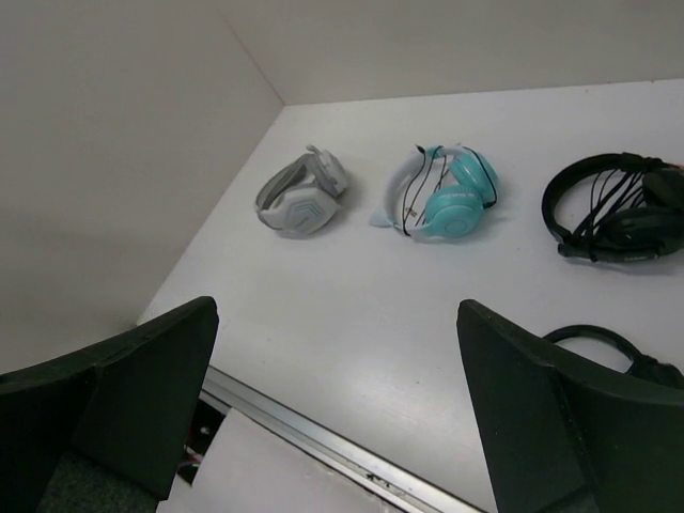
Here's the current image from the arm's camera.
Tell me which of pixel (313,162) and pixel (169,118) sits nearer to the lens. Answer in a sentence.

Pretty sure it's pixel (313,162).

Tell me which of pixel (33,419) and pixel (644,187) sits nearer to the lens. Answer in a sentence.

Pretty sure it's pixel (33,419).

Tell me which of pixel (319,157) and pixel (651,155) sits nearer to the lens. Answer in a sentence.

Pretty sure it's pixel (651,155).

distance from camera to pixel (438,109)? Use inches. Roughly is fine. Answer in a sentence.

Its depth is about 34 inches.

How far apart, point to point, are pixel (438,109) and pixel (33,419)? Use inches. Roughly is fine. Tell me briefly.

Close to 36 inches.

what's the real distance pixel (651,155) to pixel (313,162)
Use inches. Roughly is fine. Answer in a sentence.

It's about 21 inches.

